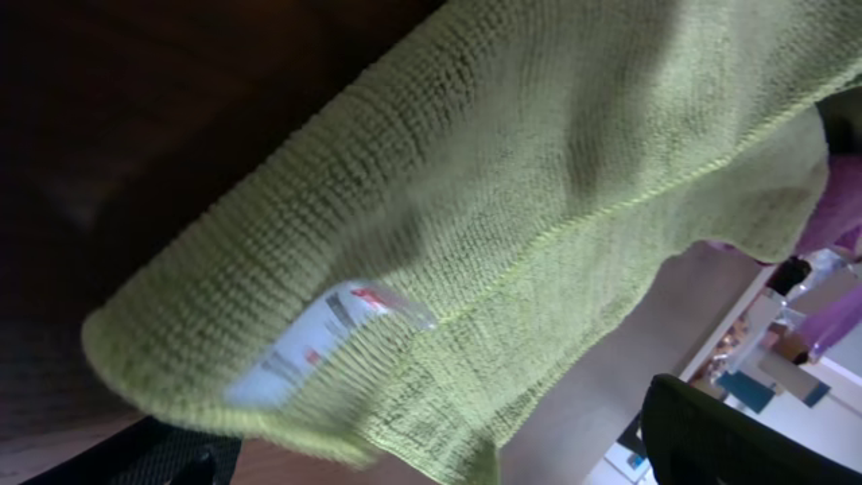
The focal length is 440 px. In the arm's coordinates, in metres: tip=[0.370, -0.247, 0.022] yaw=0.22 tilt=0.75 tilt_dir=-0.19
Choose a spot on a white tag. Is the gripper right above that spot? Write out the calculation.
White tag: pixel (249, 395)
Spot straight below the gripper: (382, 345)
Error right in the image ≈ -0.030 m
Error up in the image ≈ 0.021 m, ignoring height (the point only appears below the landing spot because of the viewpoint)
Image right, in the arm's axes = (cos(yaw), sin(yaw)) = (cos(0.22), sin(0.22)) = (0.976, 0.218)
Image up, in the arm's axes = (-sin(yaw), cos(yaw)) = (-0.218, 0.976)
Move = error right × image right + error up × image up = -0.030 × (0.976, 0.218) + 0.021 × (-0.218, 0.976) = (-0.034, 0.014) m
Target = tip + move = (0.370, -0.247) + (-0.034, 0.014) = (0.336, -0.233) m
Length of the move = √((-0.034)² + 0.014²) = 0.037 m
Lined up (within 0.02 m)? 0.037 ≥ 0.02, so no
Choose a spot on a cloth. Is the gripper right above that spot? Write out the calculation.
Cloth: pixel (563, 125)
Spot straight below the gripper: (382, 345)
Error right in the image ≈ 0.054 m
Error up in the image ≈ 0.040 m
Image right, in the arm's axes = (cos(yaw), sin(yaw)) = (cos(0.22), sin(0.22)) = (0.976, 0.218)
Image up, in the arm's axes = (-sin(yaw), cos(yaw)) = (-0.218, 0.976)
Move = error right × image right + error up × image up = 0.054 × (0.976, 0.218) + 0.040 × (-0.218, 0.976) = (0.044, 0.051) m
Target = tip + move = (0.370, -0.247) + (0.044, 0.051) = (0.414, -0.196) m
Length of the move = √(0.044² + 0.051²) = 0.067 m
Lined up (within 0.02 m)? 0.067 ≥ 0.02, so no
